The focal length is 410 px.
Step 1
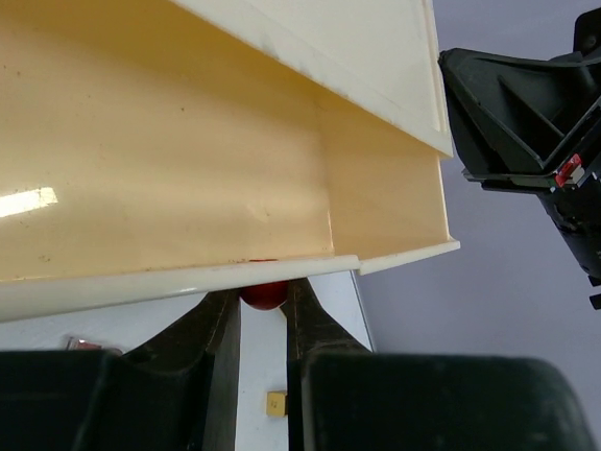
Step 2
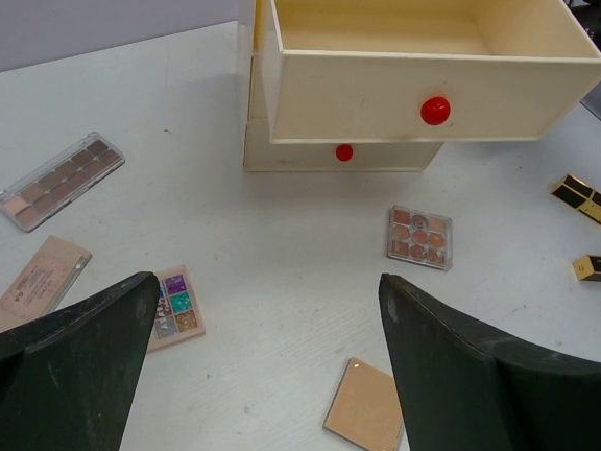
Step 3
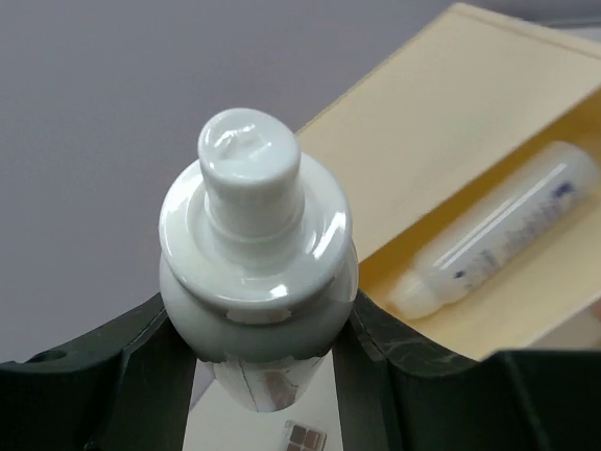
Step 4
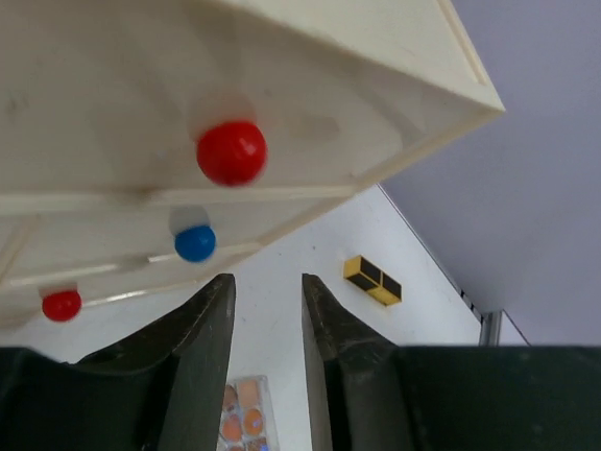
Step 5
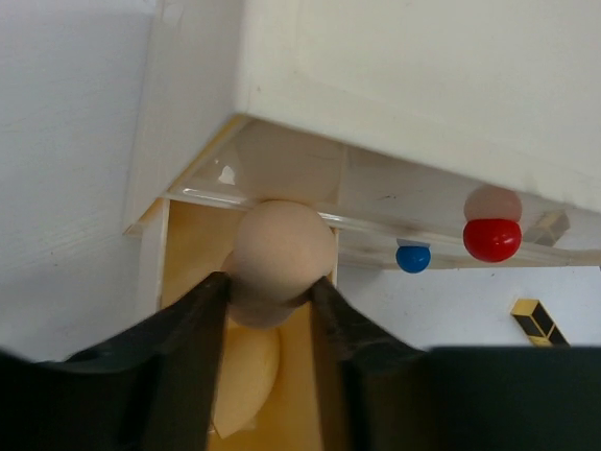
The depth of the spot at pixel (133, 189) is 25.7 centimeters.
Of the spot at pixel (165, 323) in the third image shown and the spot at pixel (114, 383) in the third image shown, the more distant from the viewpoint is the spot at pixel (165, 323) in the third image shown.
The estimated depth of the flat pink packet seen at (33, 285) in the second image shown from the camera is 36.3 centimeters.
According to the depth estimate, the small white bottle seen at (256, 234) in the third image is 7.3 centimeters from the camera.
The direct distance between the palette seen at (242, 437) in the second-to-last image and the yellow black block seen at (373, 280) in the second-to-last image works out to 22.1 centimeters.
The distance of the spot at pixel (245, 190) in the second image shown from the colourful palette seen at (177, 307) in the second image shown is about 15.5 centimeters.
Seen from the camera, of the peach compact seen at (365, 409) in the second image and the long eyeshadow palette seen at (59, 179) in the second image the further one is the long eyeshadow palette.
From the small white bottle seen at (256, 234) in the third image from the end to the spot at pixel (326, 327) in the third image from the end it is 3.0 centimeters.
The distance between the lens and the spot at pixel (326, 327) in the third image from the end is 9.0 centimeters.
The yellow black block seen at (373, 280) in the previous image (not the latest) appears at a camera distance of 44.8 centimeters.
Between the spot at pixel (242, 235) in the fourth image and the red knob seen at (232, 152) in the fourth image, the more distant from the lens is the spot at pixel (242, 235) in the fourth image.
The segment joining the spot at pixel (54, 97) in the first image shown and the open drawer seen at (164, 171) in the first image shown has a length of 4.6 centimeters.
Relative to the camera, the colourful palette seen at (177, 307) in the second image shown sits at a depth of 38.3 centimeters.
